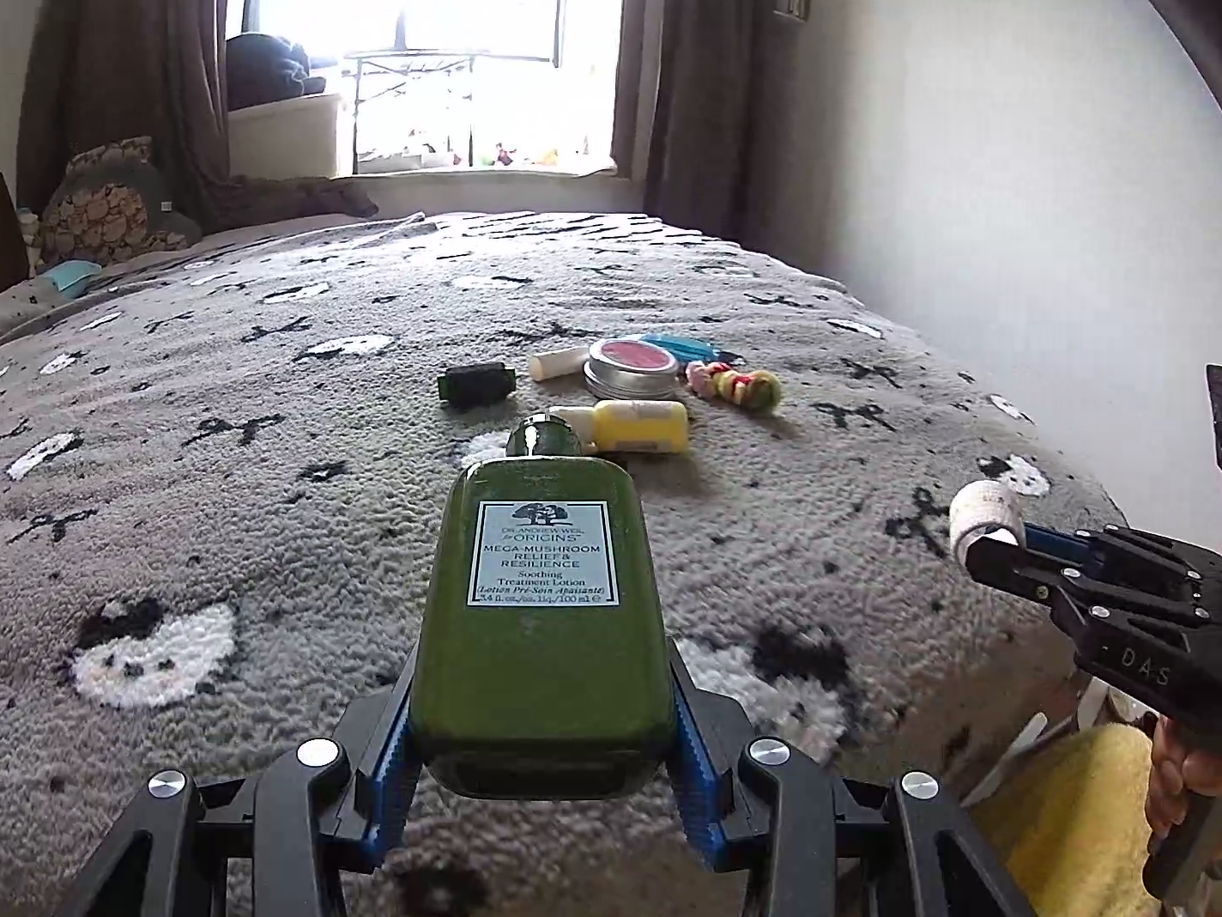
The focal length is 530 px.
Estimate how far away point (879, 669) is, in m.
0.195
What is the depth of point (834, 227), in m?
1.387
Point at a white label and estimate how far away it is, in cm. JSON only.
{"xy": [537, 552], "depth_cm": 11.0}
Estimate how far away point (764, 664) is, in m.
0.194
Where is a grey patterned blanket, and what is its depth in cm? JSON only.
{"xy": [147, 529], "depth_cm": 23.8}
